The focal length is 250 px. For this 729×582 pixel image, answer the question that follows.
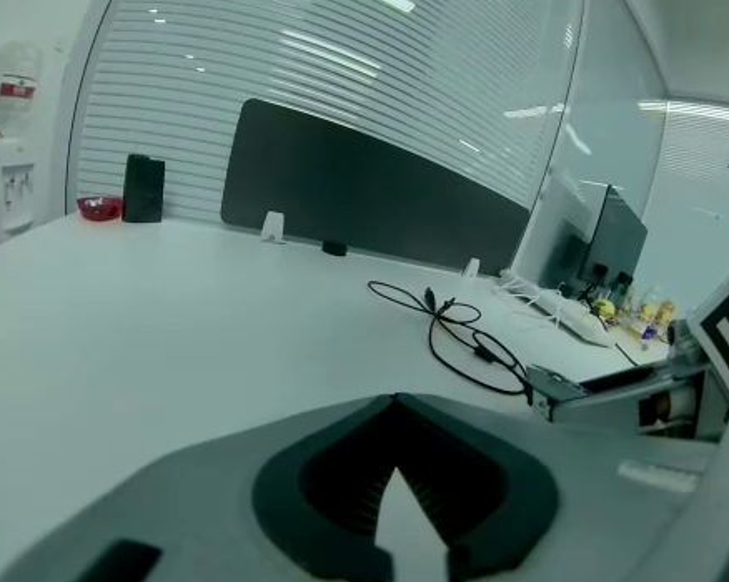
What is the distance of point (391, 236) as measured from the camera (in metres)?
0.561

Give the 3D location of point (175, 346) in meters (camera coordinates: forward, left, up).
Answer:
(0.174, 0.149, -0.045)

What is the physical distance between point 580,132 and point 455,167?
61.7 cm

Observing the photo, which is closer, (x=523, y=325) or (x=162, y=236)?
(x=162, y=236)

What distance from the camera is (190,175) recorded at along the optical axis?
0.402m

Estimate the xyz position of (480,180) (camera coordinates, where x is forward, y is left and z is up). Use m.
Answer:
(0.592, -0.308, 0.296)

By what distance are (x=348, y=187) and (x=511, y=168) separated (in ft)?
1.623

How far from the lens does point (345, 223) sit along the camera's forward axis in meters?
0.514

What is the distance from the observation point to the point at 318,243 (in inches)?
20.69

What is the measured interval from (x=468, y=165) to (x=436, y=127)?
0.440 feet

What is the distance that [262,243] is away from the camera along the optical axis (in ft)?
1.478

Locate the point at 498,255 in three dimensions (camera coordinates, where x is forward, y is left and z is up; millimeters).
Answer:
(687, -402, 105)

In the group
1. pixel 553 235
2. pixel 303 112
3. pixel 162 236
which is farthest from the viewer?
pixel 553 235

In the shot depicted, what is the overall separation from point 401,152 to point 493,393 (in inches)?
18.47

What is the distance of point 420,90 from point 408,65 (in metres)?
0.061

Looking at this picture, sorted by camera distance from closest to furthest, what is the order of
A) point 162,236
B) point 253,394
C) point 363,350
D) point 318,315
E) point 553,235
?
point 253,394 < point 363,350 < point 318,315 < point 162,236 < point 553,235

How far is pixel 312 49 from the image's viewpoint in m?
0.356

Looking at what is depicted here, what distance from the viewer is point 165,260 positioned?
283 millimetres

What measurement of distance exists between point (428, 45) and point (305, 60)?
278 millimetres

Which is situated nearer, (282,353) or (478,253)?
(282,353)

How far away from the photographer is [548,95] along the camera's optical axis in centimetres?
52.4

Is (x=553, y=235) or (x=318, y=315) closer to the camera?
(x=318, y=315)

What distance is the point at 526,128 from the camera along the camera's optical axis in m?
0.559
